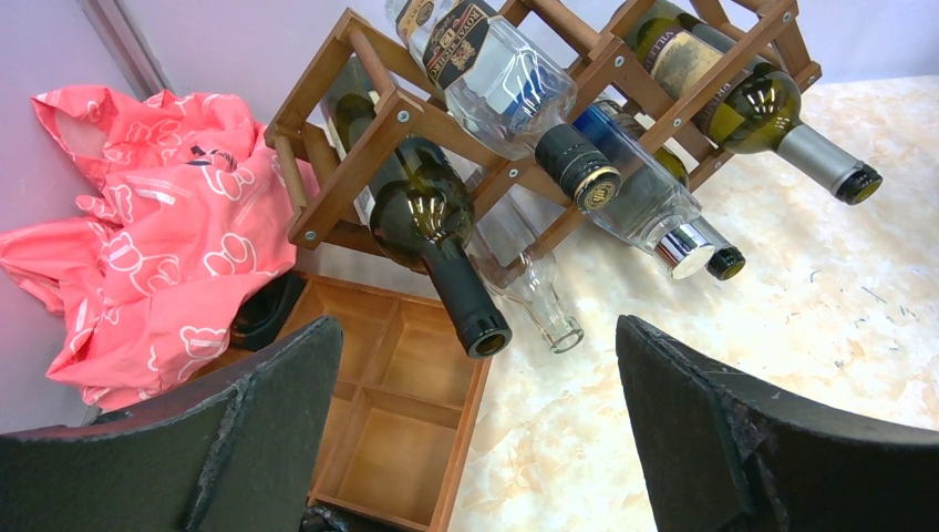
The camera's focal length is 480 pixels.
Scanning the image from right to left, is the black cap @ column 578, row 166 passed before the wine bottle @ column 747, row 119?

No

For an observer way out past the black cap @ column 578, row 166 and the wine bottle @ column 747, row 119, facing the camera, which would be the foreground object, the black cap @ column 578, row 166 or the wine bottle @ column 747, row 119?

The wine bottle

Suppose the black cap @ column 578, row 166 stays put and the wine bottle @ column 747, row 119 is blown away from it. Would the wine bottle @ column 747, row 119 drift to the right in the photo?

Yes

Would the centre of the photo get closer to the wine rack @ column 323, row 222 if the wine rack @ column 323, row 222 were nudged slightly rightward?

Yes

